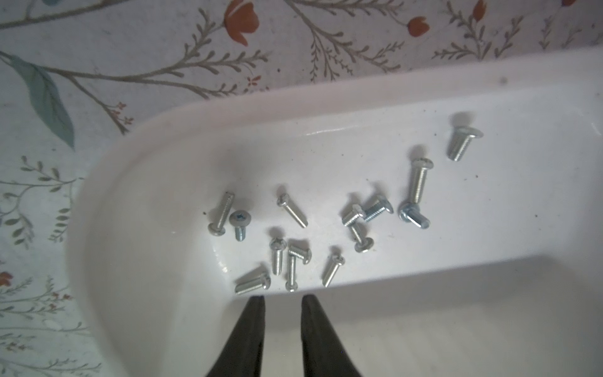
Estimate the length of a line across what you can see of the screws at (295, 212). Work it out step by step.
True size ≈ 2.3 cm
Opposite edges: (279, 196), (307, 224)
Size in the image = √((307 - 279)² + (224 - 196)²) = 40 px
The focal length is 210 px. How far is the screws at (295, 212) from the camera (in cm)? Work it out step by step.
Depth = focal length × true size / size in the image = 210 × 2.3 / 40 = 12.1 cm
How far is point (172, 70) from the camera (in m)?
0.10
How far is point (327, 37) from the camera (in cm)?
9.7
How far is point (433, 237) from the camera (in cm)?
12.6
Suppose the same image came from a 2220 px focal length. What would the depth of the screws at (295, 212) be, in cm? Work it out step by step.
Depth = focal length × true size / size in the image = 2220 × 2.3 / 40 = 127.7 cm
